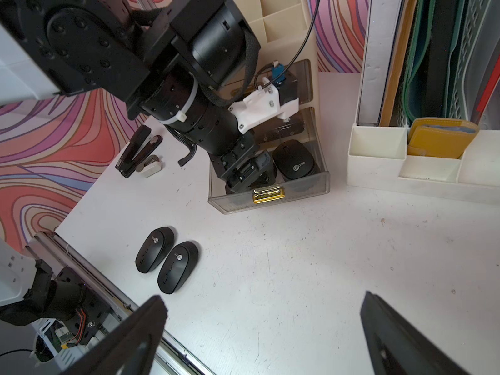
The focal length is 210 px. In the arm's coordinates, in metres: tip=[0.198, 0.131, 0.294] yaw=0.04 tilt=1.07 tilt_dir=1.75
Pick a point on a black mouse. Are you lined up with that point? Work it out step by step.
Black mouse: pixel (183, 257)
Spot straight below the gripper: (312, 328)
Error right in the image: about -0.240 m
Error up in the image: about 0.112 m
Image right, in the arm's axes = (cos(yaw), sin(yaw)) = (cos(0.04), sin(0.04)) = (0.999, 0.040)
Image up, in the arm's axes = (-sin(yaw), cos(yaw)) = (-0.040, 0.999)
Move = error right * image right + error up * image up = -0.240 * (0.999, 0.040) + 0.112 * (-0.040, 0.999) = (-0.244, 0.102) m
Target = tip + move = (0.198, 0.131) + (-0.244, 0.102) = (-0.046, 0.233) m
Length of the move = sqrt((-0.244)^2 + 0.102^2) = 0.264 m
Lined up (within 0.02 m)? 0.264 >= 0.02, so no
